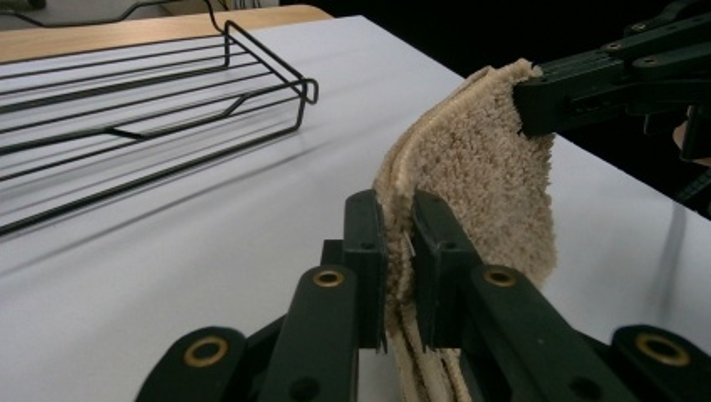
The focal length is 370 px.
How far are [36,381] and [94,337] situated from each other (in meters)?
0.02

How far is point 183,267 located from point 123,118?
0.14 m

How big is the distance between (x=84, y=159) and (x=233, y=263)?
12.4 cm

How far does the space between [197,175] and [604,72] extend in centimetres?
22.8

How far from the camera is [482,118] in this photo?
0.466ft

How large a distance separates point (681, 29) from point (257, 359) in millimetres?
198

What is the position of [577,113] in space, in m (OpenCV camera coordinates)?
(0.092, -0.037, 0.149)

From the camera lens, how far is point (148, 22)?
403 mm

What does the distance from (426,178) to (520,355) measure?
0.07 m

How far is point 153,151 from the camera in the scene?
24.7 centimetres

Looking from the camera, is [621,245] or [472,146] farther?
[621,245]

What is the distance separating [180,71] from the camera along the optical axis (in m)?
0.32

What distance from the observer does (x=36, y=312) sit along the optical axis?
6.42 inches

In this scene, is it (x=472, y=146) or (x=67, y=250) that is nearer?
(x=472, y=146)

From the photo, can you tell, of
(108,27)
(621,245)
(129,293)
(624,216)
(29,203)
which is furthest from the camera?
(108,27)

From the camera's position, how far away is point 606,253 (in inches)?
10.68

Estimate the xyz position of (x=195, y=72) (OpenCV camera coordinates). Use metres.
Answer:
(-0.142, -0.114, 0.320)

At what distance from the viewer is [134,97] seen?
280 mm

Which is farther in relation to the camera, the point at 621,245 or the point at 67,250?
the point at 621,245

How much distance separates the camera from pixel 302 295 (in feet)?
0.22

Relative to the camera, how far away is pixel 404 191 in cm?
10.0

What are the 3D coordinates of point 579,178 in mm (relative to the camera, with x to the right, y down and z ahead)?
(208, -21, 337)

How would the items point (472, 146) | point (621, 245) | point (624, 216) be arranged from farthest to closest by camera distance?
point (624, 216) → point (621, 245) → point (472, 146)
